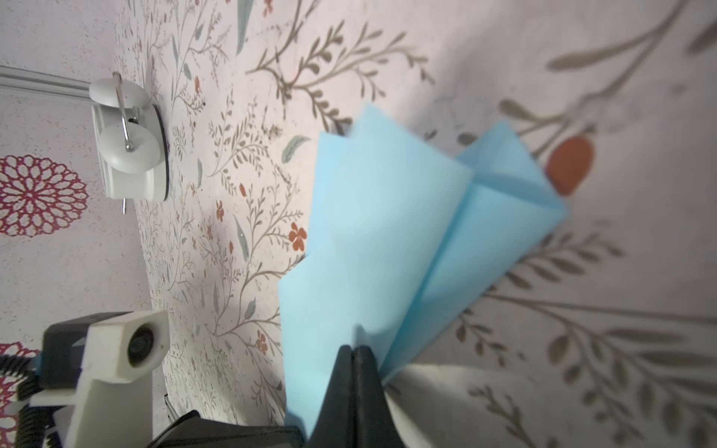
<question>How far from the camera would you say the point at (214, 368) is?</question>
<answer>About 25.7 cm.</answer>
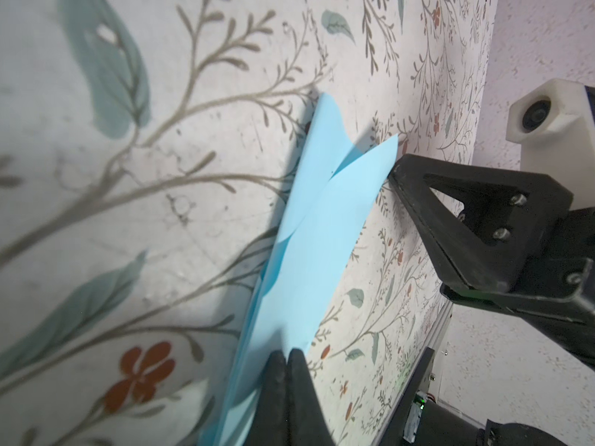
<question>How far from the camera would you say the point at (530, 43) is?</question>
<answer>About 40.3 cm.</answer>
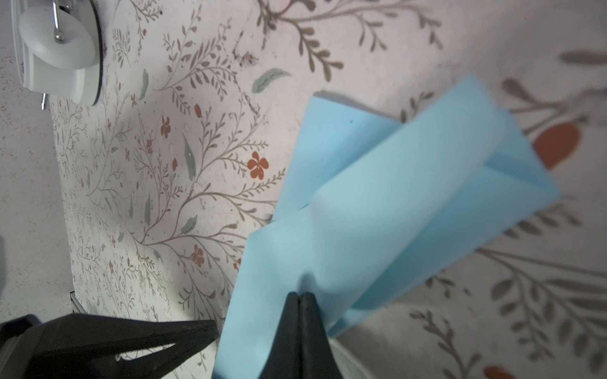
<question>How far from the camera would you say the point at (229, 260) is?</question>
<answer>About 13.1 cm.</answer>
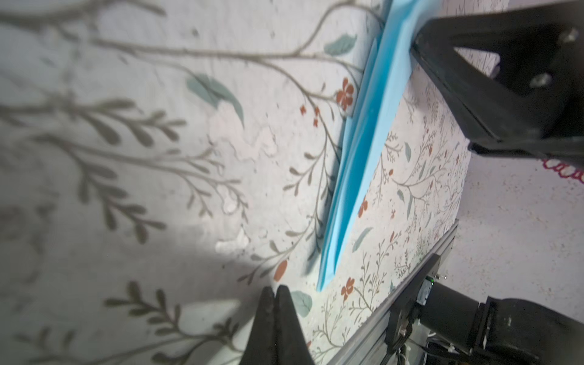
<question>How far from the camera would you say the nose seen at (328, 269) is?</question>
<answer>About 12.2 cm.</answer>
